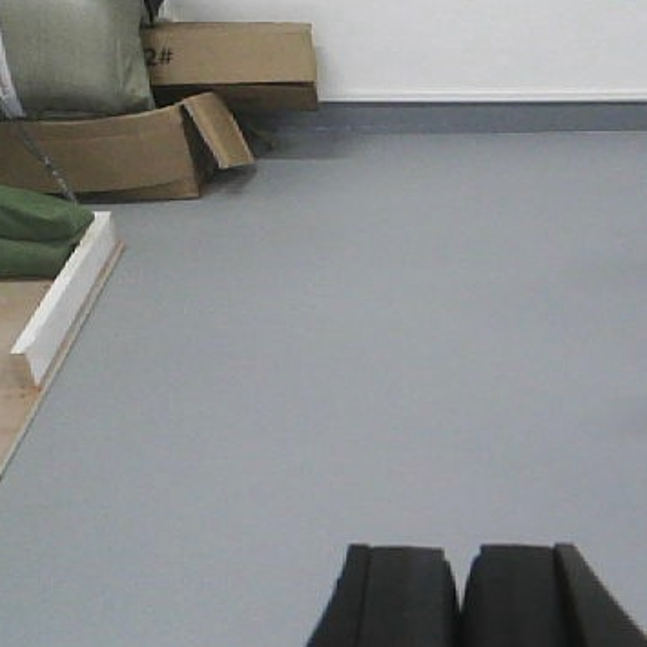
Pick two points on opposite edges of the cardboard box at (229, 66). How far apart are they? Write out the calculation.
Physical size ≈ 23.7 cm
Opposite edges: (229, 22), (229, 104)
Size in the image = 104 - 22 = 82 px
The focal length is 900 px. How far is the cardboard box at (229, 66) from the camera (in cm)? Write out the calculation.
Depth = focal length · physical size / size in the image = 900 · 23.7 / 82 = 260.1 cm
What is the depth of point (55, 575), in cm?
134.9
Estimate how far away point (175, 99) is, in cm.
263.9
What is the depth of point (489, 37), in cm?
292.0
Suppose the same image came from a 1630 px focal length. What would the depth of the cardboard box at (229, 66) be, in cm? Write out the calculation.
Depth = focal length · physical size / size in the image = 1630 · 23.7 / 82 = 471.1 cm
